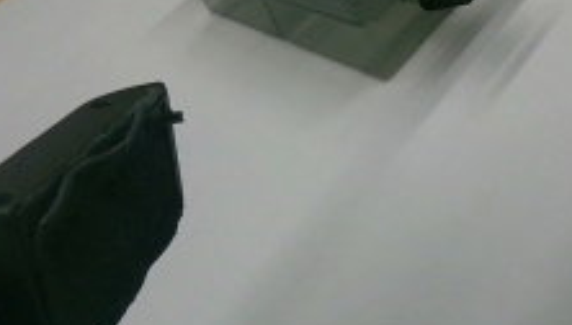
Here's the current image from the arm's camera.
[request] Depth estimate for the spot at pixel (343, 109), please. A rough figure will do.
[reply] Around 225 millimeters
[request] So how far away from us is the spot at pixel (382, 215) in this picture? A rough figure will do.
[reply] Around 188 millimeters
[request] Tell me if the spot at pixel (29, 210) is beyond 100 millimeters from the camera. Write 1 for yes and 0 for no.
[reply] 0
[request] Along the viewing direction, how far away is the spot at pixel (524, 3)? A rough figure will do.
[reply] Around 222 millimeters
